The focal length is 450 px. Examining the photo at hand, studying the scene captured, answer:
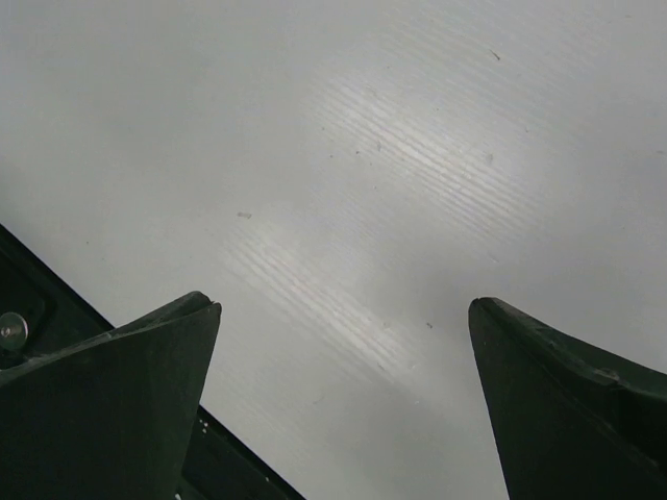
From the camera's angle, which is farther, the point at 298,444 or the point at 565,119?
the point at 298,444

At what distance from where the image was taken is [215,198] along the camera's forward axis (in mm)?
318

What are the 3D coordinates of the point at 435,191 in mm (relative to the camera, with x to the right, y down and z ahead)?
(64, -37, 278)

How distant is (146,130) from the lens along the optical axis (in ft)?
1.090

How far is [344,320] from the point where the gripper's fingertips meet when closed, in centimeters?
14.7

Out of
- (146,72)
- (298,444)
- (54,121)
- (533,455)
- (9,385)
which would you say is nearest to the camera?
(9,385)

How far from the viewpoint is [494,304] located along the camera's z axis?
0.130m

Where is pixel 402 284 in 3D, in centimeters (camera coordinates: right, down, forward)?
(4.4, 2.2, 28.4)

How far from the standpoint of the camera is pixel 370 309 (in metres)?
0.289

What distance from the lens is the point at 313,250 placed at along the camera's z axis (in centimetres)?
29.9

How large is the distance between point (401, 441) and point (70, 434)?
0.803 feet

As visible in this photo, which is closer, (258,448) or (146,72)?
(258,448)

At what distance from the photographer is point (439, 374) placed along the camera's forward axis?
0.911ft

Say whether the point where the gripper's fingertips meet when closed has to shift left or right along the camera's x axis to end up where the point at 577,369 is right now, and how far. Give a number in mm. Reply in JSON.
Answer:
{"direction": "right", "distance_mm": 43}

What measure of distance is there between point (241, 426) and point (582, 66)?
316mm

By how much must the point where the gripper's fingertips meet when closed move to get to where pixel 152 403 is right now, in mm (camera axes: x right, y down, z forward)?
(-44, 18, -45)

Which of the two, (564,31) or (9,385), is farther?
(564,31)

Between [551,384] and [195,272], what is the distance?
0.273 m

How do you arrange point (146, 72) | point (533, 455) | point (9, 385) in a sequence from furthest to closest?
1. point (146, 72)
2. point (533, 455)
3. point (9, 385)

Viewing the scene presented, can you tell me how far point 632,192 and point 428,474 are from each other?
0.684 ft

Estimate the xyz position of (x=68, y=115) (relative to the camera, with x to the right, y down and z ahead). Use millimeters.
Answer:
(-205, -104, 351)

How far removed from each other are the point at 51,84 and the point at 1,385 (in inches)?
14.37

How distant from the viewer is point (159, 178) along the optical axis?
0.329 meters

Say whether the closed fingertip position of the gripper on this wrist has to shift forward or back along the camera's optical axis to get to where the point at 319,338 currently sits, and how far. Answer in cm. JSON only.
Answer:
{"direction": "forward", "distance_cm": 14.9}

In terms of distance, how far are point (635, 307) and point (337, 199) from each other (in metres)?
0.188

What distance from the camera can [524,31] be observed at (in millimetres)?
264

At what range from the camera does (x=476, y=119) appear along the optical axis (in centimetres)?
27.2
